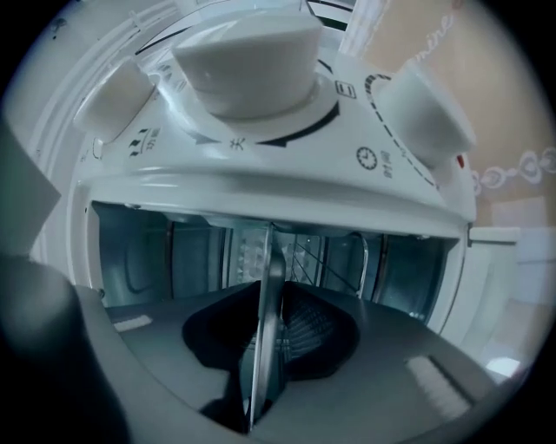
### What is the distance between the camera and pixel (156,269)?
8.6 centimetres

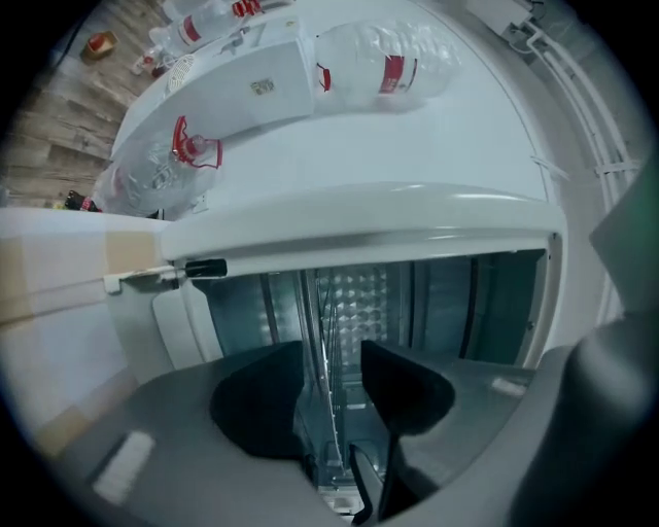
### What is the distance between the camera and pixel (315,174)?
44.2 centimetres

